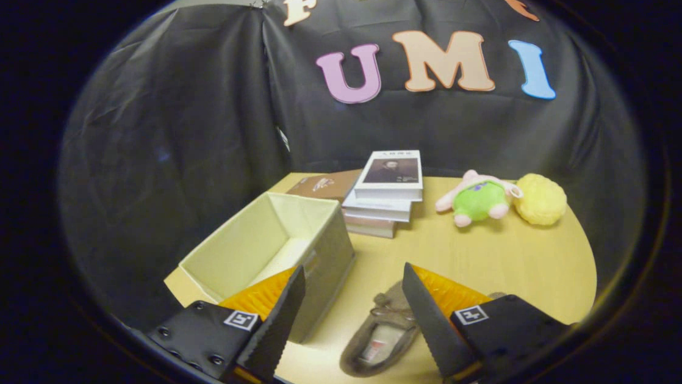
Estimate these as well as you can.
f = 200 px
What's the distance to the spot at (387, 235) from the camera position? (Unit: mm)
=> 452 mm.
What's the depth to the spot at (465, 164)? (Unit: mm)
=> 727 mm.
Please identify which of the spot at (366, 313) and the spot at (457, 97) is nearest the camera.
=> The spot at (366, 313).
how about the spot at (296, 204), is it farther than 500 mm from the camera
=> Nope.
